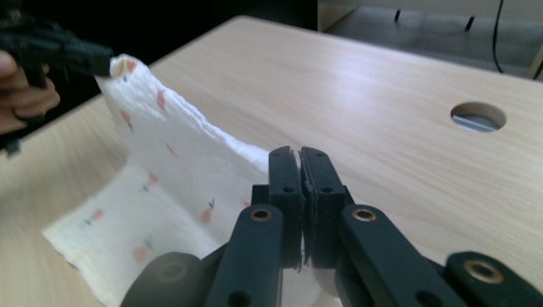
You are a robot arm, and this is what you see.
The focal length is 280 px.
Q1. Quick one: depth of the spot at pixel 484,88?
A1. 31.7cm.

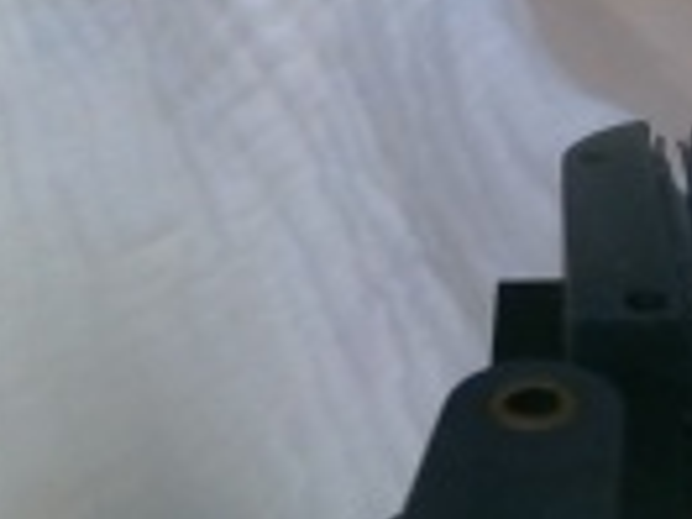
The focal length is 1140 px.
Q2. Quick one: depth of the cloth at 91,154?
A2. 21.2cm.

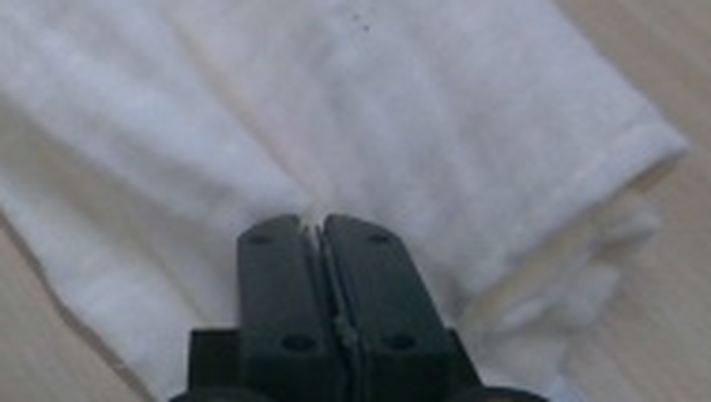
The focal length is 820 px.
Q3. Quick one: depth of the cloth at 197,28?
A3. 12.1cm.

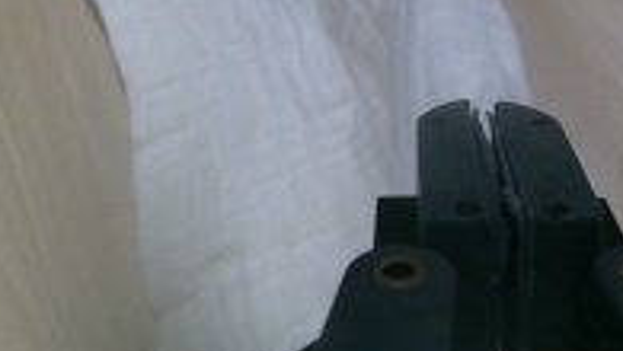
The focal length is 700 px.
Q4. Quick one: depth of the spot at pixel 573,247?
A4. 7.4cm.

